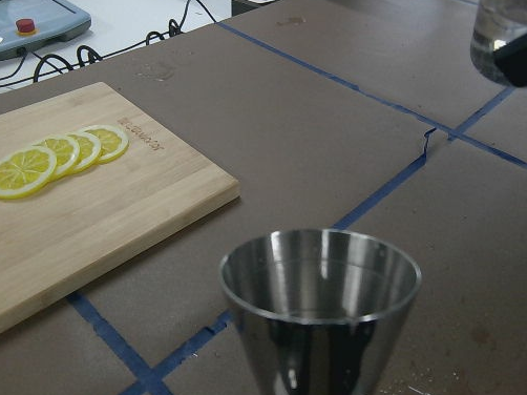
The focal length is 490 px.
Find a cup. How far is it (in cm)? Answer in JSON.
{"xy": [320, 298], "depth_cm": 14.9}
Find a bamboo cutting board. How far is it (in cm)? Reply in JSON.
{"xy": [17, 254], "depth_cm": 35.1}
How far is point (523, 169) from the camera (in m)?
0.483
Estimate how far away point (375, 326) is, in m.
0.105
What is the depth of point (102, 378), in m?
0.299
